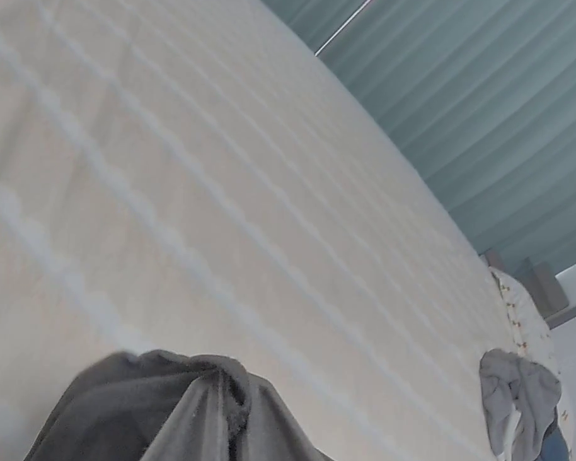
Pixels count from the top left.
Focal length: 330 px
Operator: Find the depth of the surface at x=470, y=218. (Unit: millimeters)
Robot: Looks like 1626 millimeters.
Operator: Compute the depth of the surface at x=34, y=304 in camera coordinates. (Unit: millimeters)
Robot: About 134 millimeters.
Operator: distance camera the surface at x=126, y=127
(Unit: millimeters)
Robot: It's 242 millimeters away.
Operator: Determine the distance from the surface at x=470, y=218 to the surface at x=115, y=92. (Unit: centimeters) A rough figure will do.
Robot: My estimate is 177 centimeters.
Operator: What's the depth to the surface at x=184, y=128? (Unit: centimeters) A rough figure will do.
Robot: About 30 centimeters.
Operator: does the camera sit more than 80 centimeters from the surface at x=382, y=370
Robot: No
